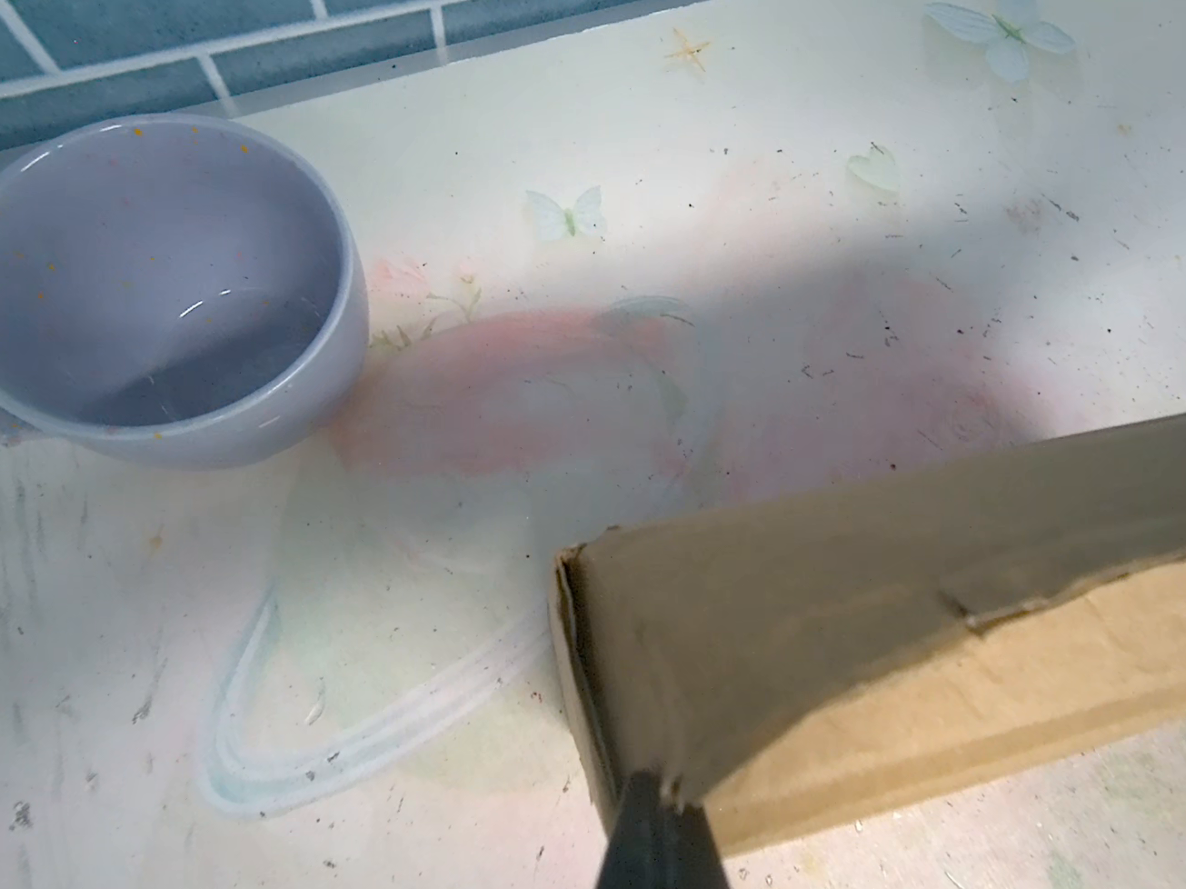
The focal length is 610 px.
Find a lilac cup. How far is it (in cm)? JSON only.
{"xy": [154, 300], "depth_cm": 25.9}
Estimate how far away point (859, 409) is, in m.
0.324
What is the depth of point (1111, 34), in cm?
47.5
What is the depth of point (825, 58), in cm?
41.0
